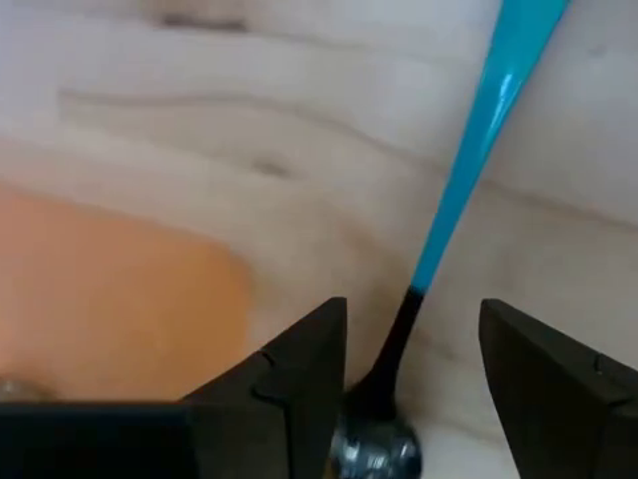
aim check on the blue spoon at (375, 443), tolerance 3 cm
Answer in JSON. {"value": false}
